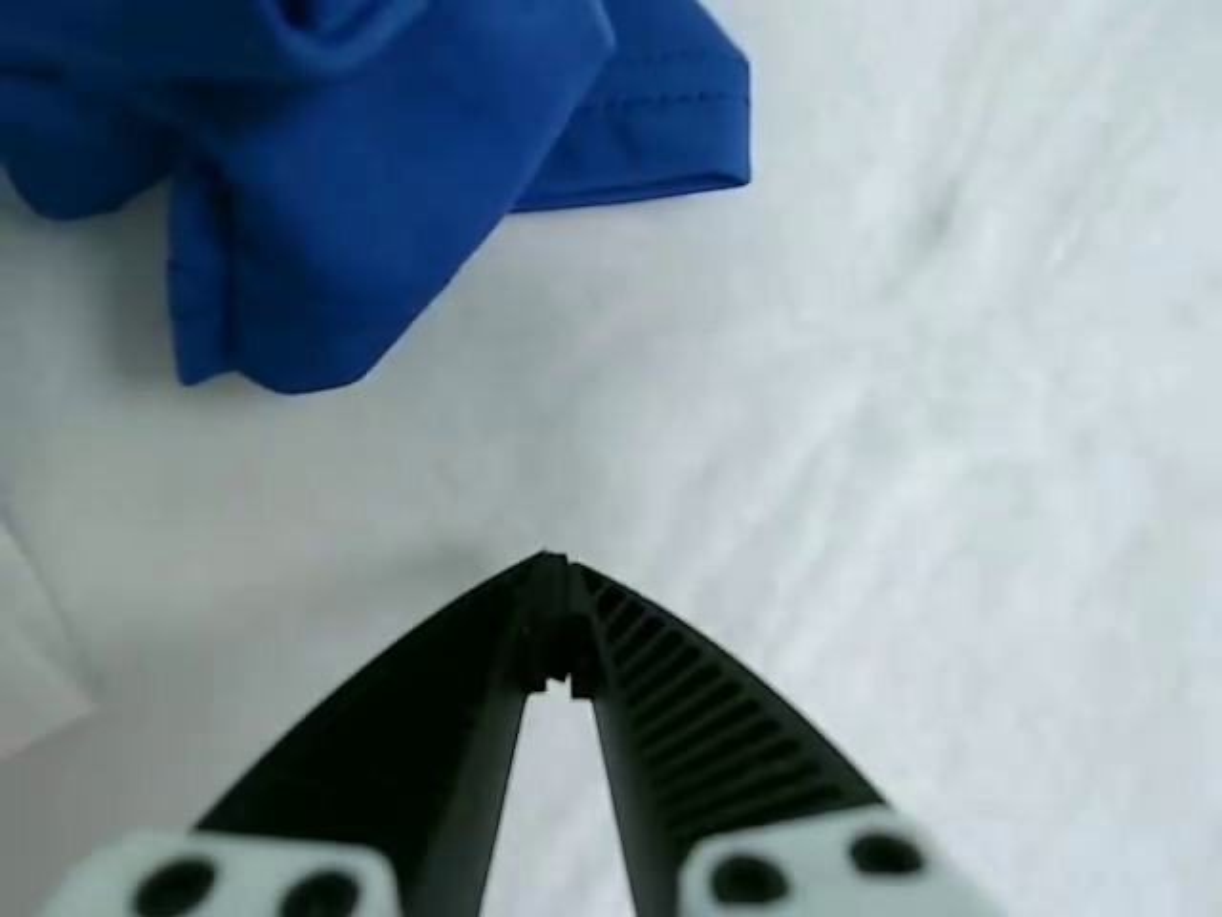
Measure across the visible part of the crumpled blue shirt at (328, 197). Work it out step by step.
Real span ≈ 9.1 cm
Endpoints: (23, 197), (661, 197)
Apparent span = 661 - 23 = 638 px
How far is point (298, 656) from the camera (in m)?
0.138
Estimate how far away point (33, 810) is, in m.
0.139
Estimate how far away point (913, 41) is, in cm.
13.1
